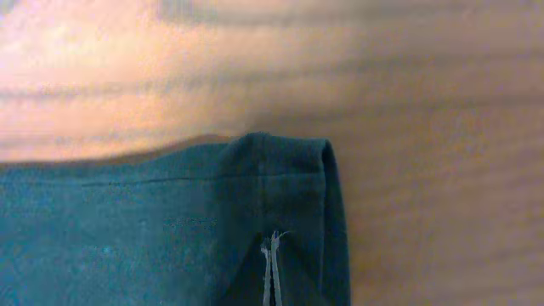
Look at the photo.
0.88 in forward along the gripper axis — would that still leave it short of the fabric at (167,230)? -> No.
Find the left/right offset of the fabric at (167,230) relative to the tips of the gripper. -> Close to 0.039 m left.
